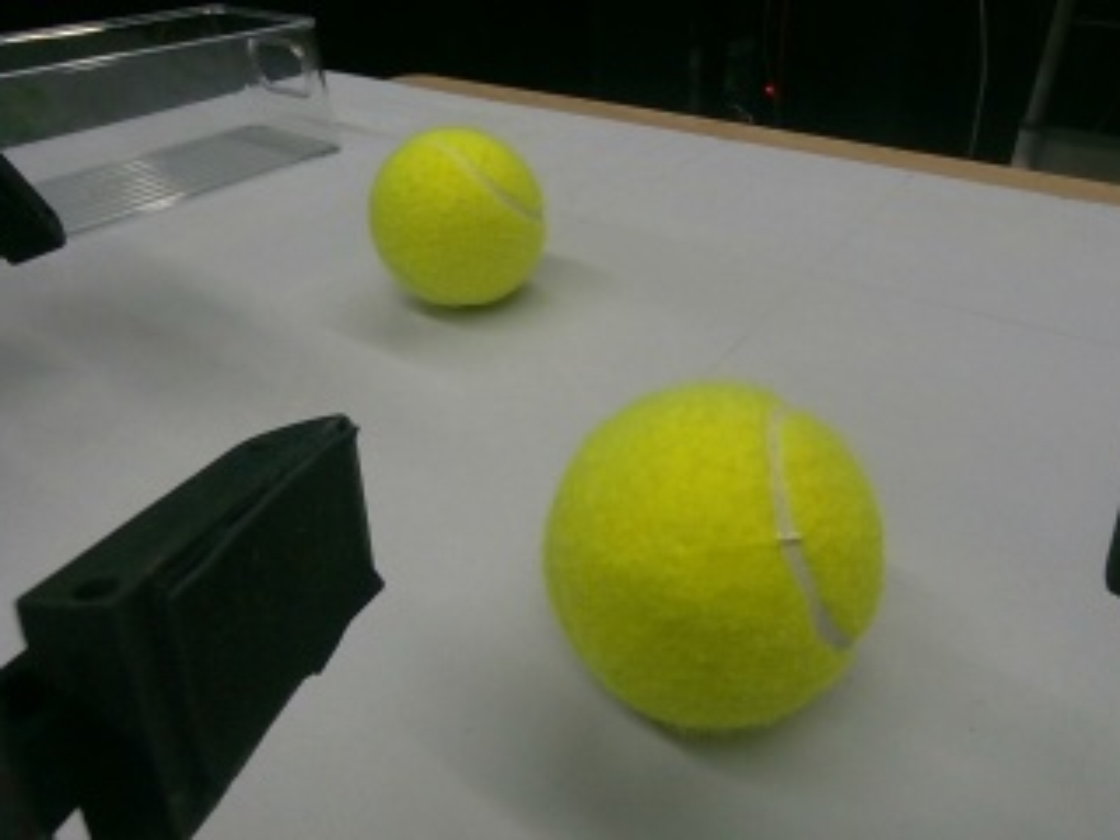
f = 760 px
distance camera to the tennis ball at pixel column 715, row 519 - 122 millimeters
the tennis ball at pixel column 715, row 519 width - 59 millimeters
